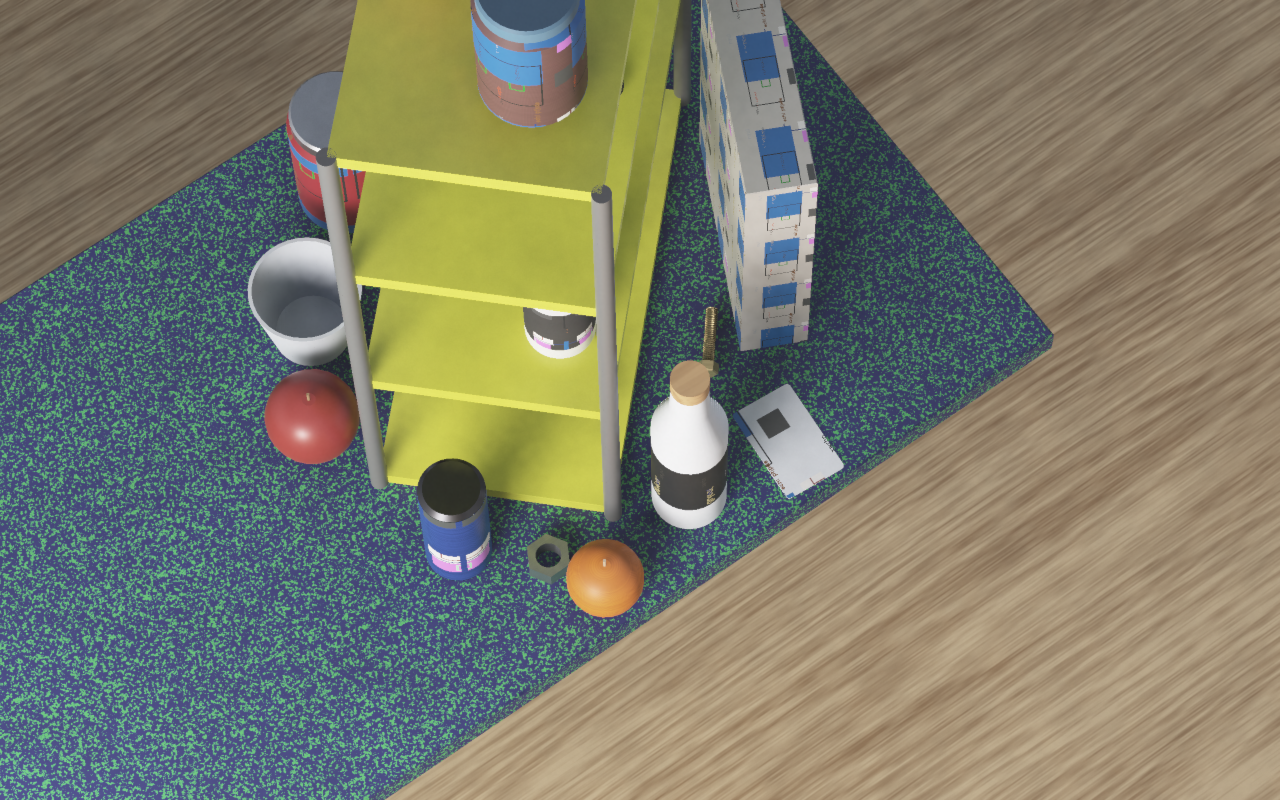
The can at (455,519) lies at roughly 11.0 ft from the camera.
The distance from the camera to the nut at (545,546) is 11.4 ft.
The box at (758,169) is at a depth of 10.8 ft.
The distance from the camera to the bottle at (689,450) is 11.0 ft.
The camera sees pixel (803,469) at a depth of 11.5 ft.
In this photo, of pixel (664,618) and pixel (664,178), the more distant one is pixel (664,618).
From the viewpoint of this photo, pixel (778,307) is 11.4 ft away.
